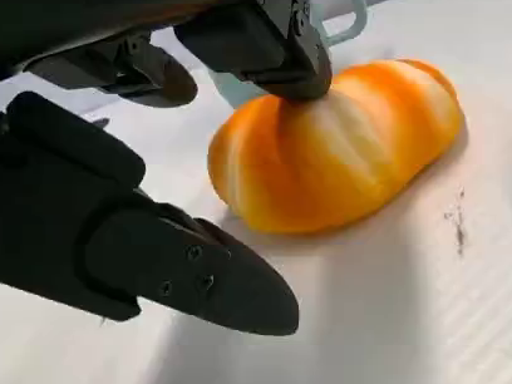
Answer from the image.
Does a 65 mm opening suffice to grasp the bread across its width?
yes

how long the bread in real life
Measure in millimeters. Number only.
100

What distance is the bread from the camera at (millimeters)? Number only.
169

